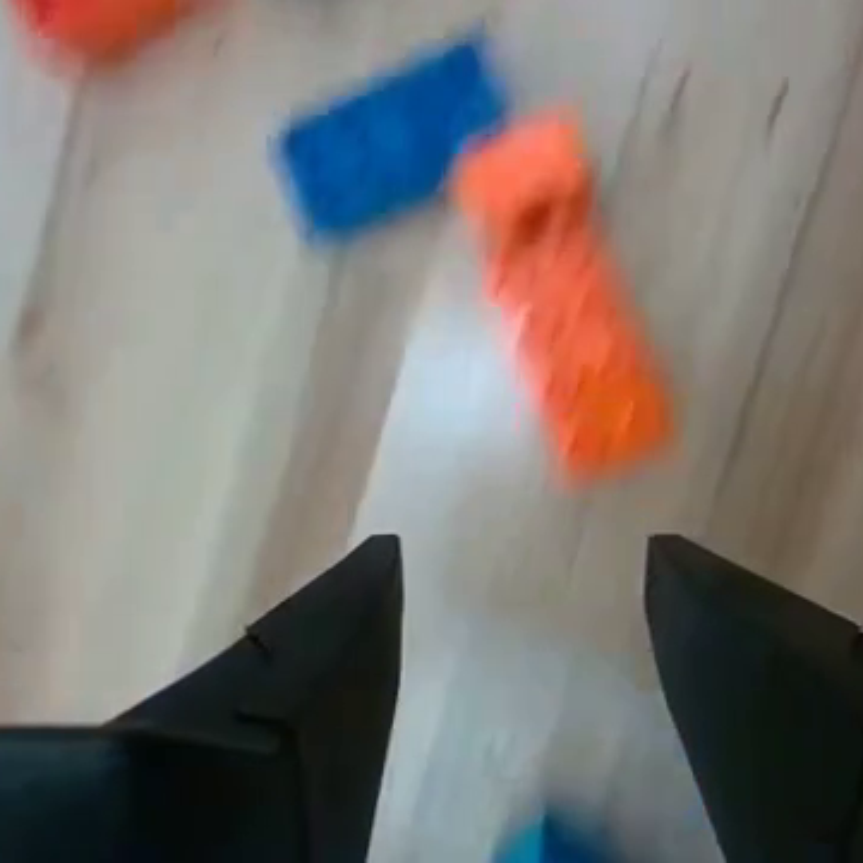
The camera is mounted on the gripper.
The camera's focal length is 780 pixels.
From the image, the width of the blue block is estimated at 36 millimetres.
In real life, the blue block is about 63 millimetres long.
